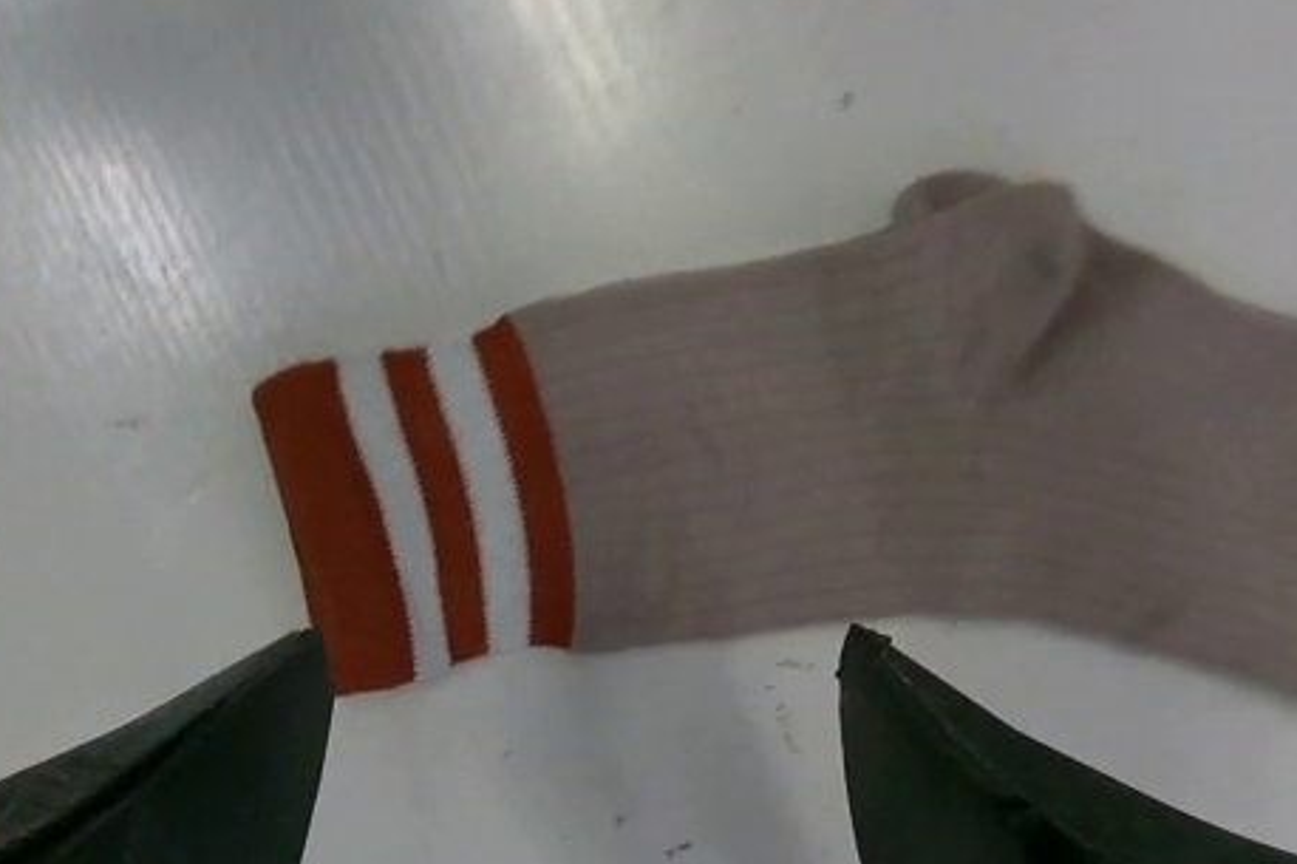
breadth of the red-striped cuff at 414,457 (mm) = 56
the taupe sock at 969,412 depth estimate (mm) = 239
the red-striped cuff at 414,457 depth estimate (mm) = 233
